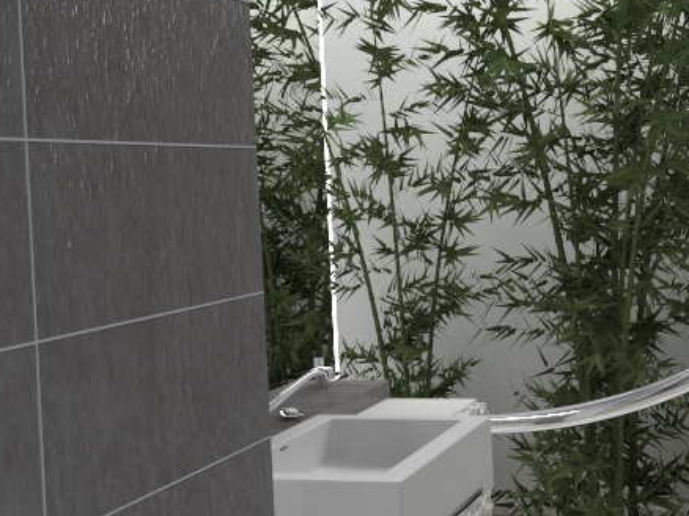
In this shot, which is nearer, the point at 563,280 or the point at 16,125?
the point at 16,125

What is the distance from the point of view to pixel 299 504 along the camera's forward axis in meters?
2.40

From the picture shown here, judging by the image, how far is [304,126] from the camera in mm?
3409

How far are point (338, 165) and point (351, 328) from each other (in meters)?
0.89

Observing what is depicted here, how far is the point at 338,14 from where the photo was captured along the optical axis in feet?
21.7

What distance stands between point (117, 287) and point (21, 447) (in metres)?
0.16

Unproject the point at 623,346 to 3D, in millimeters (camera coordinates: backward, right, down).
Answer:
(-5230, 1045, 331)

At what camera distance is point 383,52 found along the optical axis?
5.47m

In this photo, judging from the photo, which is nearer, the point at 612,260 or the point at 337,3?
the point at 612,260

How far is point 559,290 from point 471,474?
320cm

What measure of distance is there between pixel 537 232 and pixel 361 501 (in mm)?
4136

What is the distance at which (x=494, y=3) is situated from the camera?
18.6 ft

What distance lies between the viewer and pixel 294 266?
3.32m

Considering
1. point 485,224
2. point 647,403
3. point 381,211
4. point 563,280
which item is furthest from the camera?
point 485,224

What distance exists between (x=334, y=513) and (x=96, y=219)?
57.7 inches

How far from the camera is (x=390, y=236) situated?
21.7 feet

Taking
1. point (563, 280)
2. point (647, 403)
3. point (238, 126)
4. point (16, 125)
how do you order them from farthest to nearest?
point (563, 280) > point (647, 403) > point (238, 126) > point (16, 125)

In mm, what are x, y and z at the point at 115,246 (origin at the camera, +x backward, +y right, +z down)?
(-1025, -168, -9)

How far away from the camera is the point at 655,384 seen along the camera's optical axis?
3854 millimetres

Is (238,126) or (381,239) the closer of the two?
(238,126)

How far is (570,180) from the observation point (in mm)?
5475

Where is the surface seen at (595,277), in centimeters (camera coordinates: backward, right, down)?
(-539, 97, 7)

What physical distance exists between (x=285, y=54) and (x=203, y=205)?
7.15ft
